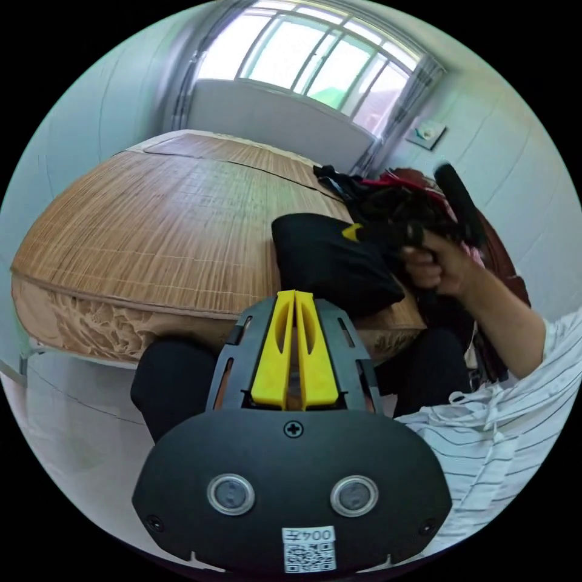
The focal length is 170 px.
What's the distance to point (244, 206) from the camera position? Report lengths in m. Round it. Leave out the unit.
0.47
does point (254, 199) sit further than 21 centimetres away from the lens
Yes
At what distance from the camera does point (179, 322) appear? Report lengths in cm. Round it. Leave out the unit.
24
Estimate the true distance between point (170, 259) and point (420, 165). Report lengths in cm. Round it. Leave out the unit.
270
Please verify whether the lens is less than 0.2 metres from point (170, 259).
No
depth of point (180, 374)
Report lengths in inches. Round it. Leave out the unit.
8
